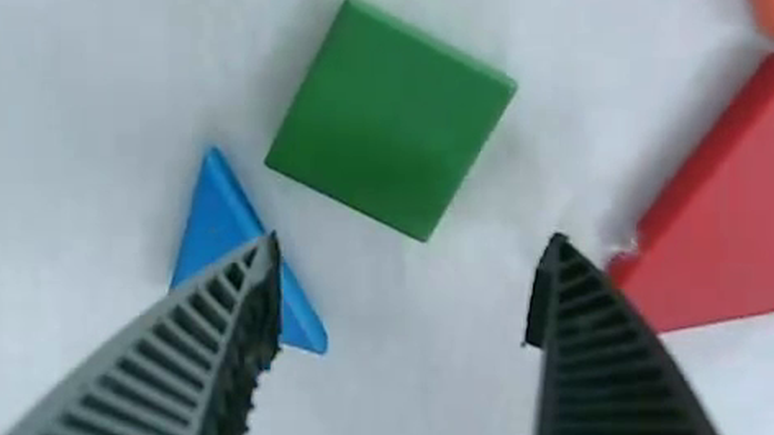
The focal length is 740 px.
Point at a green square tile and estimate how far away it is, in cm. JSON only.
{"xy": [389, 120], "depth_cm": 13.8}
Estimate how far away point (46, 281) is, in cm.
16.0
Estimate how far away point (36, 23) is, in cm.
14.6
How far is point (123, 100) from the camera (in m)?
0.148
